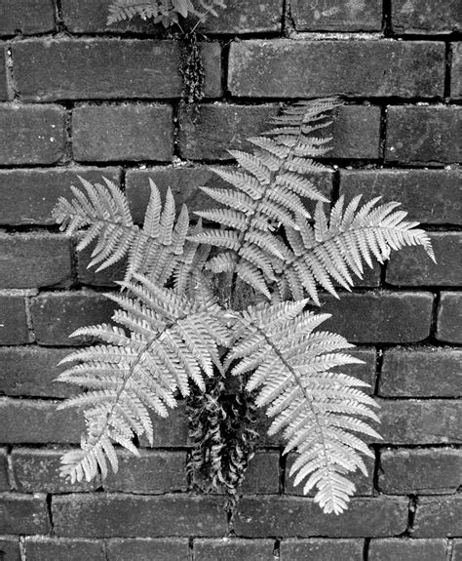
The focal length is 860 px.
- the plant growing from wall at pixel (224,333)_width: 0.374 m
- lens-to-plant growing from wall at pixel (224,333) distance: 0.843 m
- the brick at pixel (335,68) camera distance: 0.914 m
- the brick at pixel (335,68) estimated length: 0.225 m
